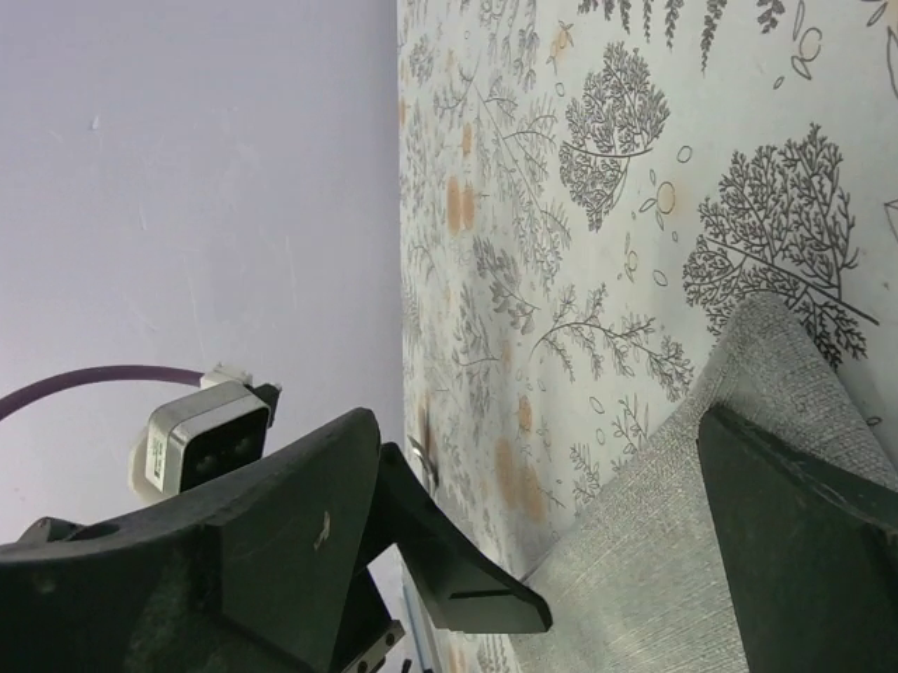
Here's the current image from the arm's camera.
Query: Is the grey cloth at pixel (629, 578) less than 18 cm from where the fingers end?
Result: Yes
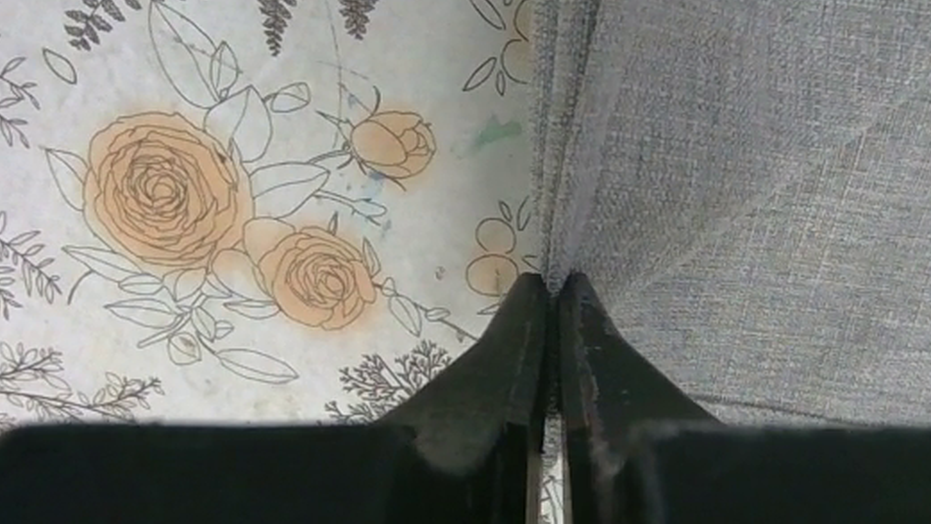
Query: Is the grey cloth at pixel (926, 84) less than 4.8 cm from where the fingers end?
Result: No
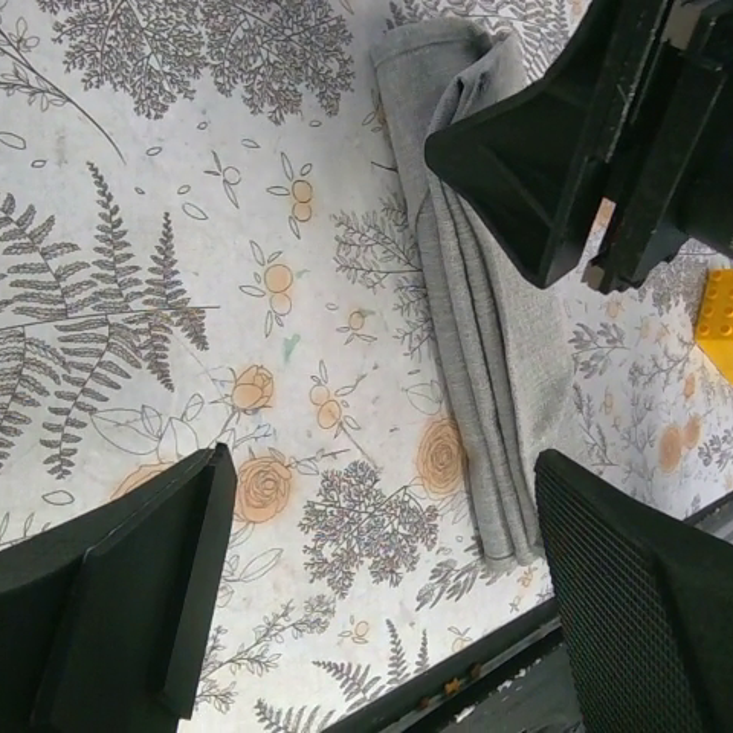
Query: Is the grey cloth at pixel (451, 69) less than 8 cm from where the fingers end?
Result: No
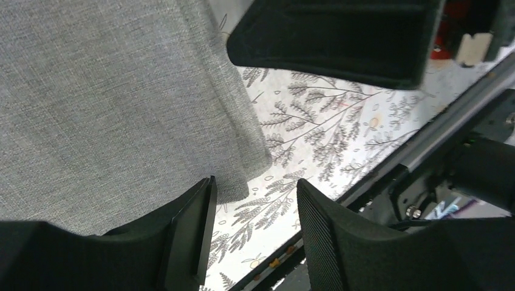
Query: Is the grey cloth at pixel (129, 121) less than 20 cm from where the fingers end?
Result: Yes
